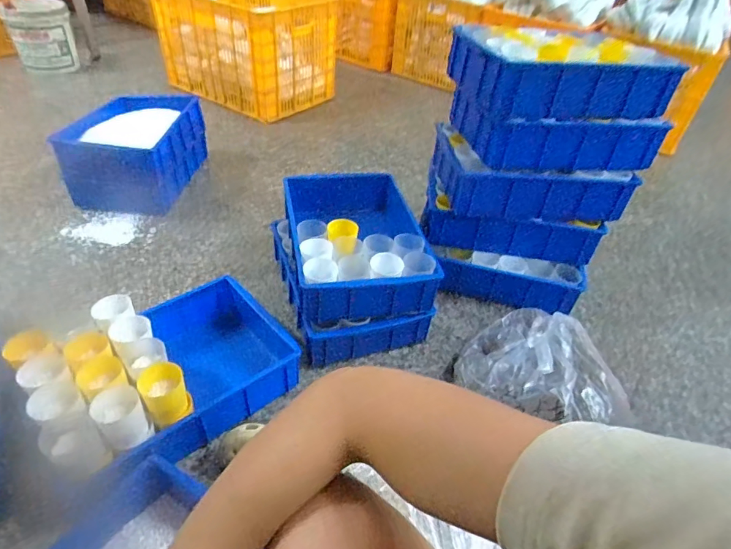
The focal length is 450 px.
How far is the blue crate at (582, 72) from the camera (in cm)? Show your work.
Opposite edges: (447, 67), (680, 81)
Actual span ≈ 49.9 cm
Apparent span = √((680 − 447)² + (81 − 67)²) = 233 px
Depth = focal length × actual span / apparent span = 450 × 49.9 / 233 = 96.4 cm
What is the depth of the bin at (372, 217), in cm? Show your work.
Opposite edges: (296, 271), (443, 271)
Actual span ≈ 31.2 cm
Apparent span = 443 − 296 = 147 px
Depth = focal length × actual span / apparent span = 450 × 31.2 / 147 = 95.5 cm
